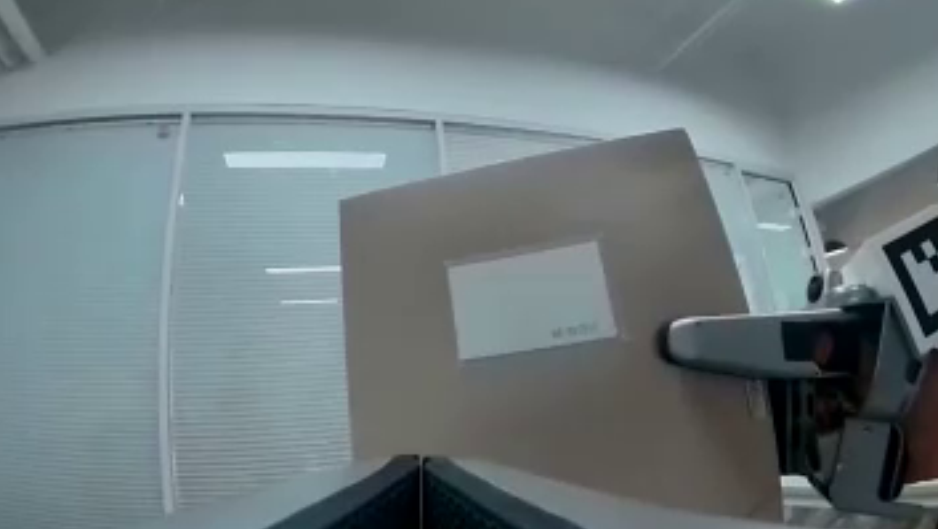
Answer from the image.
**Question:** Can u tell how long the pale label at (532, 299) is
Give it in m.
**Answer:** About 0.088 m, I think.

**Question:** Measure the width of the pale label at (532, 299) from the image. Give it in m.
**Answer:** Approximately 0.054 m.

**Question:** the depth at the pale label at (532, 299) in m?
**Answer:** Maybe 0.218 m.

